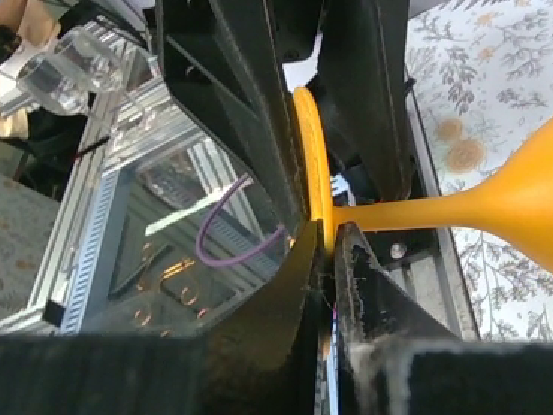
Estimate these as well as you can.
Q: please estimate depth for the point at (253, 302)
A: 9.4 cm
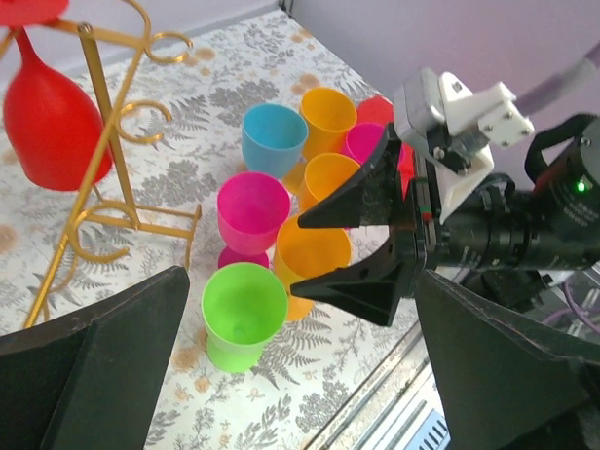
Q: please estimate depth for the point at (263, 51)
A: 82.5 cm
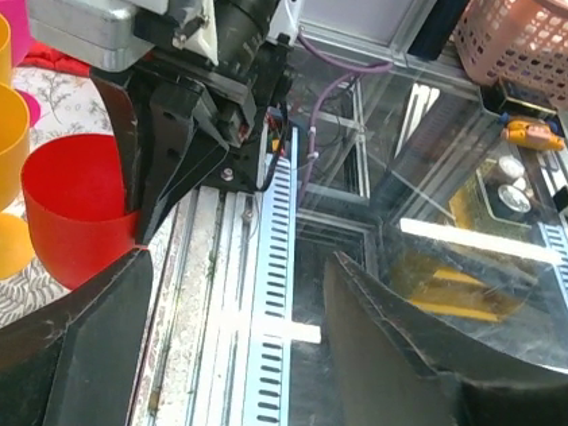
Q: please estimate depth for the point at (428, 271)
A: 60.9 cm
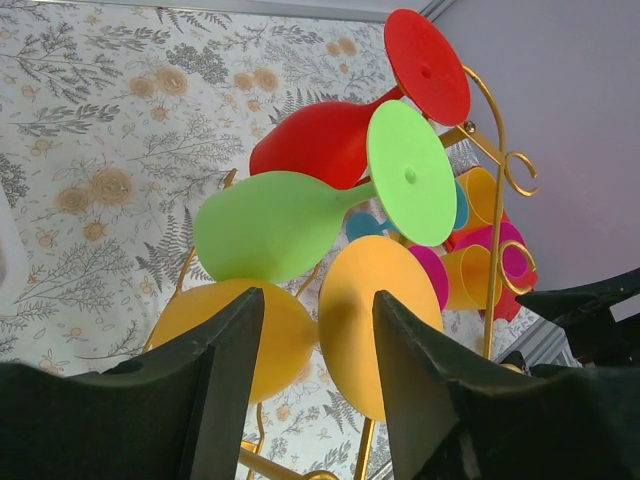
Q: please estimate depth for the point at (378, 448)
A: 54.5 cm
